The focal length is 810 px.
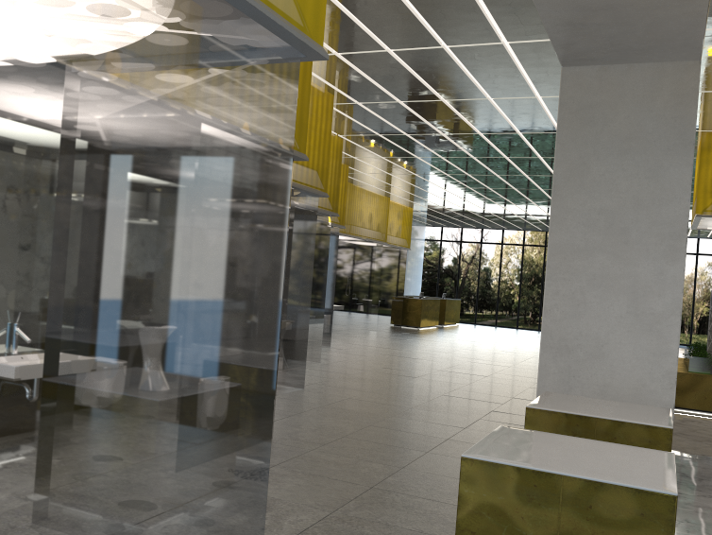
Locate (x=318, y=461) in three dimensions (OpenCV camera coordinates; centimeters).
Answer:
(-48, 240, 1004)

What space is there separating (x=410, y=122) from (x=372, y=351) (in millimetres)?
9608

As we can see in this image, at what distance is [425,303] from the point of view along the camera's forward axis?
4192 centimetres

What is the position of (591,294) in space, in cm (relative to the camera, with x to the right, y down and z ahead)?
(303, 35, 1141)

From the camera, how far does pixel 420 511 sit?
840 centimetres

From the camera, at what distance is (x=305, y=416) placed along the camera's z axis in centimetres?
1311

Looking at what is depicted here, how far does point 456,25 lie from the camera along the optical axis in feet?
38.3

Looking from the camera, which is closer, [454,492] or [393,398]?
[454,492]

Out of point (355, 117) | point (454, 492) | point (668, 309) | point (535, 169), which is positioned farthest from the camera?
point (535, 169)

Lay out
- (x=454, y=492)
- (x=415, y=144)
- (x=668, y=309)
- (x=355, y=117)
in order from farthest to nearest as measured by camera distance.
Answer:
(x=415, y=144)
(x=355, y=117)
(x=668, y=309)
(x=454, y=492)

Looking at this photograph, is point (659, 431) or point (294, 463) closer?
point (659, 431)

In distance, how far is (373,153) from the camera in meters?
23.8

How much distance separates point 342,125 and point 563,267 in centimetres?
920

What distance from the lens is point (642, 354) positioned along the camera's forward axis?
11.2 m

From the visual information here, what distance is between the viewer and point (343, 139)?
70.4 feet

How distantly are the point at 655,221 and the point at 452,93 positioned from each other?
5.64m

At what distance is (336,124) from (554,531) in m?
14.9

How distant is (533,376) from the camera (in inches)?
912

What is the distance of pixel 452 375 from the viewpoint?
70.2 feet

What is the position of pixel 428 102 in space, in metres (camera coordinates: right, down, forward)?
(1.40, -3.29, 16.65)

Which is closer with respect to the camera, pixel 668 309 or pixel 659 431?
pixel 659 431

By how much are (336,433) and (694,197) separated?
12300mm

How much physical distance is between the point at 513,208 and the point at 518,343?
5947mm
